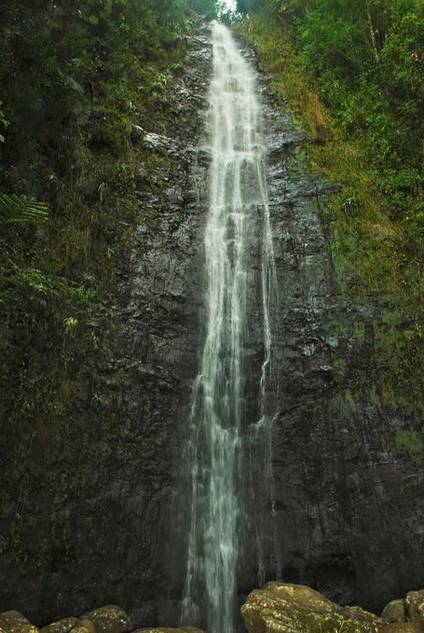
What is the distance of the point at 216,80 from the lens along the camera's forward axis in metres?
14.7

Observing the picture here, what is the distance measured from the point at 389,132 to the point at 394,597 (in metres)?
9.74

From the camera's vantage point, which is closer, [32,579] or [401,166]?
[32,579]

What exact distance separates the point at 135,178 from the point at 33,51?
10.4 feet

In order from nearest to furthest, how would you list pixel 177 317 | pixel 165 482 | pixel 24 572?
pixel 24 572 < pixel 165 482 < pixel 177 317

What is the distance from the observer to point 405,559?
20.6 ft

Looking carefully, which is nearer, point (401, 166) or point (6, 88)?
point (6, 88)

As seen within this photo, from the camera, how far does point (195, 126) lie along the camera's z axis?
41.1ft

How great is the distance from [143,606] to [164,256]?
617cm

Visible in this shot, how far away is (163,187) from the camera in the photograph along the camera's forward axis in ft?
34.3

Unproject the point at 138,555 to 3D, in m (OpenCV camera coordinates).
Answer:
(-1.09, 3.53, 6.51)

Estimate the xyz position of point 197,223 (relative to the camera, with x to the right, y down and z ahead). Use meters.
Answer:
(-0.33, -2.06, 10.15)

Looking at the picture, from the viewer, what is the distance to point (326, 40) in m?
13.4

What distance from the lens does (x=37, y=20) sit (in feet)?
23.1

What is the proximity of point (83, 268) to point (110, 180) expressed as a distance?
2419 millimetres

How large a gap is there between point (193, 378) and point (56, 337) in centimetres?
244

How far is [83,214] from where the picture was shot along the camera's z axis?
29.8 ft

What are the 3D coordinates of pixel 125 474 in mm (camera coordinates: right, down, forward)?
(-1363, 2484, 6999)

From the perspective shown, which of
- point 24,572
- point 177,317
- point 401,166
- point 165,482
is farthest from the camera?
point 401,166

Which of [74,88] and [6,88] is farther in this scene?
[74,88]

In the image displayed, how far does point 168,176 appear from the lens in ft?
35.2

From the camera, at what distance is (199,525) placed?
6939mm

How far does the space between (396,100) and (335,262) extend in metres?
5.19
